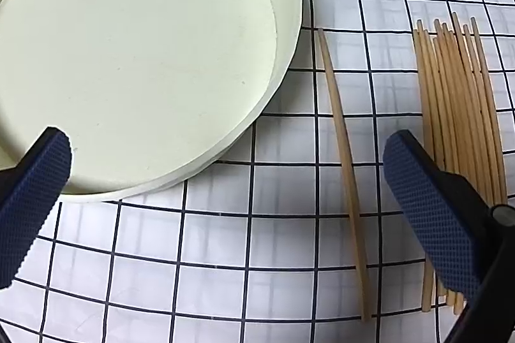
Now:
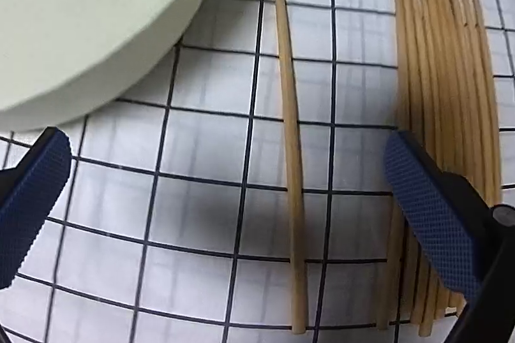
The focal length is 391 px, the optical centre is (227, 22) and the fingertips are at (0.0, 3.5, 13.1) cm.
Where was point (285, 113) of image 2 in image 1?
[342, 159]
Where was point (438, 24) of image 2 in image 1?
[451, 75]
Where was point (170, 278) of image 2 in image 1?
[267, 293]
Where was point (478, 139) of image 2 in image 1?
[487, 165]
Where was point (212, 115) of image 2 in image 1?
[287, 166]
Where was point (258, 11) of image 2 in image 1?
[312, 79]
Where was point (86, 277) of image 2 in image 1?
[200, 304]
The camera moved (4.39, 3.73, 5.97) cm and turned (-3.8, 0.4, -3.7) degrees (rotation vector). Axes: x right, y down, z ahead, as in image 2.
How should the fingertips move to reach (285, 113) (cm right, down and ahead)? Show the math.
Same point in image 1: (342, 159)
Lens distortion: too large to triangulate
Depth ≈ 21.6 cm
Right of the camera ≈ 3.3 cm
Down from the camera ≈ 5.2 cm
Offset = (right, down, depth) - fingertips = (3.3, 5.2, 21.6) - (0.0, 3.5, 13.1) = (3.3, 1.7, 8.5) cm
If I closed now, would that point be between the fingertips? no
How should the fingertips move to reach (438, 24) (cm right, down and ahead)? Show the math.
Same point in image 1: (451, 75)
Lens distortion: too large to triangulate
Depth ≈ 24.3 cm
Right of the camera ≈ 14.6 cm
Down from the camera ≈ 0.1 cm
Offset = (right, down, depth) - fingertips = (14.6, 0.1, 24.3) - (0.0, 3.5, 13.1) = (14.6, -3.4, 11.2) cm
If I closed now, would that point be between the fingertips? no
